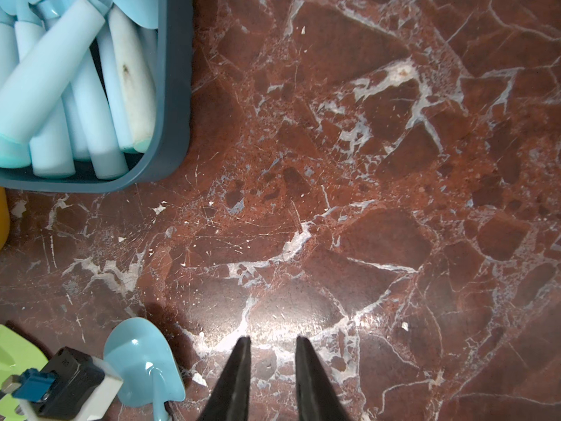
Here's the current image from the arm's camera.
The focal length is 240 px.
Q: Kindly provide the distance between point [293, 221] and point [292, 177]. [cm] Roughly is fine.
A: Close to 4cm.
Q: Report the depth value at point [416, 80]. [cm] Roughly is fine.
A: Close to 20cm.
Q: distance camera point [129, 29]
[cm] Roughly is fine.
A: Close to 17cm.
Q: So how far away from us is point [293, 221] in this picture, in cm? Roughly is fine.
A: Point [293, 221] sits about 21cm away.
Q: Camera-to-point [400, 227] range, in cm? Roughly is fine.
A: I'd say 21cm.
